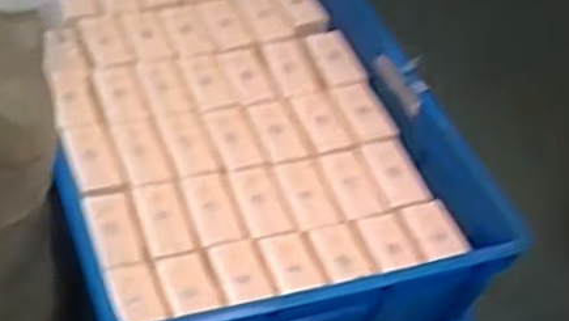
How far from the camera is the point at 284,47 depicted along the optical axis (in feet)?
4.601

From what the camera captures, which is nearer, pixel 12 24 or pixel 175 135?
pixel 12 24

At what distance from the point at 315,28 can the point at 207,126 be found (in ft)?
0.946

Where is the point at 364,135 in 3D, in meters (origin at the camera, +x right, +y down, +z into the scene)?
(0.114, -0.035, 1.304)

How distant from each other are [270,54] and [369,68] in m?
0.154

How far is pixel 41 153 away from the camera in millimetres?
977

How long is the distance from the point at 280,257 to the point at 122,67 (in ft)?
1.327

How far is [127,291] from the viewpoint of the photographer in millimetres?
1002

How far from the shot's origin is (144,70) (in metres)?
1.321

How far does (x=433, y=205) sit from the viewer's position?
3.996ft

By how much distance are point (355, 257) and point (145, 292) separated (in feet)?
0.931

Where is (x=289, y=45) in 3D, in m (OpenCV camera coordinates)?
(0.006, -0.180, 1.410)

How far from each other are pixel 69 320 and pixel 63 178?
7.58 inches

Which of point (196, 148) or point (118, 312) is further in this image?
point (196, 148)

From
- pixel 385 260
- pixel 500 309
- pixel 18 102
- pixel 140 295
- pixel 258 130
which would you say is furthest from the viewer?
pixel 500 309

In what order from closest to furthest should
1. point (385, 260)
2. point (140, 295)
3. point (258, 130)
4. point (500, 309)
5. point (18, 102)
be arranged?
point (18, 102)
point (140, 295)
point (385, 260)
point (258, 130)
point (500, 309)

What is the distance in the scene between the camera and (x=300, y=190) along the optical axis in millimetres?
1214

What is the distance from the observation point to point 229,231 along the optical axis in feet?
3.723

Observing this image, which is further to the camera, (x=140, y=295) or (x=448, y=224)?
(x=448, y=224)

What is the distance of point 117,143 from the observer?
3.956 ft

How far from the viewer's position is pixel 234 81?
1.335m

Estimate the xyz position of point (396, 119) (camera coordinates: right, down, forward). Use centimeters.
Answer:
(16.2, -5.7, 131.9)

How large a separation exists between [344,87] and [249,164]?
225 mm
